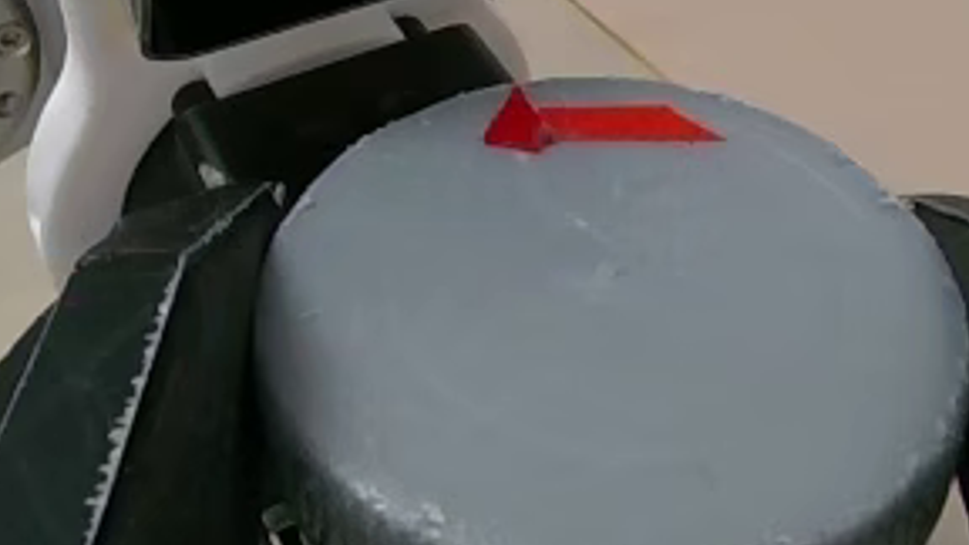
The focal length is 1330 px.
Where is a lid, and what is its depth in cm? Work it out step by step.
Pixel: (610, 351)
Endpoints: (264, 381), (967, 381)
Apparent size = 967 - 264 = 703 px
Physical size: about 4.5 cm
Depth = focal length * physical size / apparent size = 1330 * 4.5 / 703 = 8.5 cm
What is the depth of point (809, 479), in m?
0.077
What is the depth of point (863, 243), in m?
0.092
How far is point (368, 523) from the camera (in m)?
0.077
